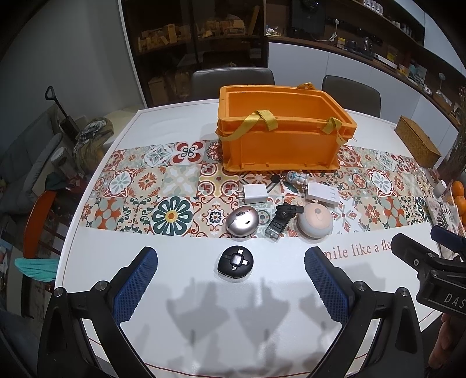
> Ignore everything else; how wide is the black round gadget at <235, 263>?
About 54 millimeters
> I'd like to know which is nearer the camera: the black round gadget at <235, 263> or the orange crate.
The black round gadget
